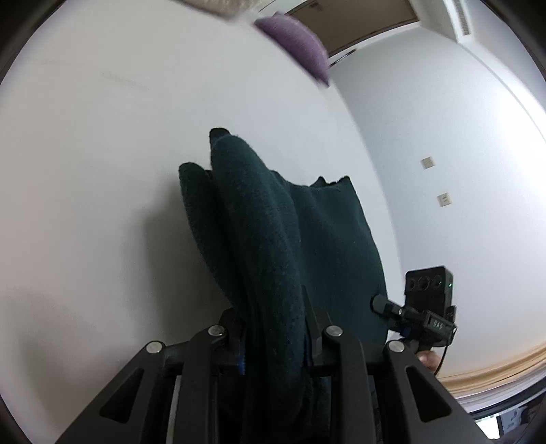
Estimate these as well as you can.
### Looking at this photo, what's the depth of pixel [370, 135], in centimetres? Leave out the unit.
160.8

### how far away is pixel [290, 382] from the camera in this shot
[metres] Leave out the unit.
0.072

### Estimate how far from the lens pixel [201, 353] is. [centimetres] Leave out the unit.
6.5

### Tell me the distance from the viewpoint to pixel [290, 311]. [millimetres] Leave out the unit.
77

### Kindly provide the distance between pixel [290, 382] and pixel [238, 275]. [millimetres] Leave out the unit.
53

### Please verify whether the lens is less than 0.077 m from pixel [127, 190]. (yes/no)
No

